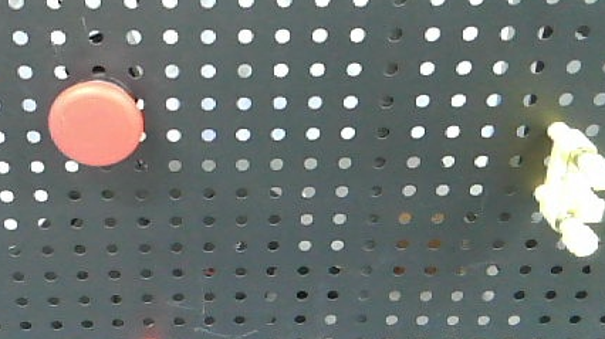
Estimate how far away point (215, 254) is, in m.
0.346
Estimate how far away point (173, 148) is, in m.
0.320
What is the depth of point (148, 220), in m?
0.336
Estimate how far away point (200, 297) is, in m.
0.358
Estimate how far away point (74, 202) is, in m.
0.330
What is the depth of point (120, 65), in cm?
30.0
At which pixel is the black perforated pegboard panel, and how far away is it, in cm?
(350, 29), 29.4 cm
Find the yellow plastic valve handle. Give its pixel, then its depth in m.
(570, 199), 0.300 m
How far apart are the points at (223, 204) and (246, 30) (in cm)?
8.8
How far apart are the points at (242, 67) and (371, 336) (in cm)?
17.0
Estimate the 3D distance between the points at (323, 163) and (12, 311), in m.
0.177
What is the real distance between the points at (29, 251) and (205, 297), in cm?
9.1
